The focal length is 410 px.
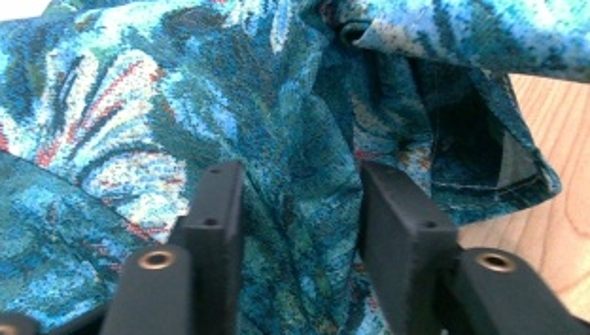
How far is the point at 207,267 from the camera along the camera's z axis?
71 mm

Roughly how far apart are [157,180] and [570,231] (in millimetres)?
132

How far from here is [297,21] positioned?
4.61 inches

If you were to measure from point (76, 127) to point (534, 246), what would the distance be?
5.69 inches

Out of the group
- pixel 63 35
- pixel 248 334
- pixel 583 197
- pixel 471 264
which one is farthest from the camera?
pixel 583 197

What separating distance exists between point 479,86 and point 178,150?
8.4 cm

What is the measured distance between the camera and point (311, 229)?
0.100 m

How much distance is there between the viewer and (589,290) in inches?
5.05

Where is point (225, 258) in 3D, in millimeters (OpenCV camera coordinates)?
(-12, 16, 71)

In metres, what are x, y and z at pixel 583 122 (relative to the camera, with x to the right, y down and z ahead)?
(0.115, -0.018, 0.172)

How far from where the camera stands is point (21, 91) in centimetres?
11.3

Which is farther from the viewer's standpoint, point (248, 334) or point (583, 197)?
point (583, 197)

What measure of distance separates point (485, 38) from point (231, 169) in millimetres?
56

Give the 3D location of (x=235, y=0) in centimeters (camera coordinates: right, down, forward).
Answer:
(-1.8, -5.1, 12.5)

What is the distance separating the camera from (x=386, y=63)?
0.415 feet

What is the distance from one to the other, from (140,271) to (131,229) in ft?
0.134

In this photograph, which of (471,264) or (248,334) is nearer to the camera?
(471,264)

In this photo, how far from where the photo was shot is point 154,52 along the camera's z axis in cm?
11.5

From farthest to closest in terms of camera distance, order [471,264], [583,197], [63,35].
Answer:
1. [583,197]
2. [63,35]
3. [471,264]

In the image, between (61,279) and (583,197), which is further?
(583,197)

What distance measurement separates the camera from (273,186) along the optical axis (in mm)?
109

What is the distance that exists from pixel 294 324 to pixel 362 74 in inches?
2.89

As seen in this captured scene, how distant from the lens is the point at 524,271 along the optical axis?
66mm
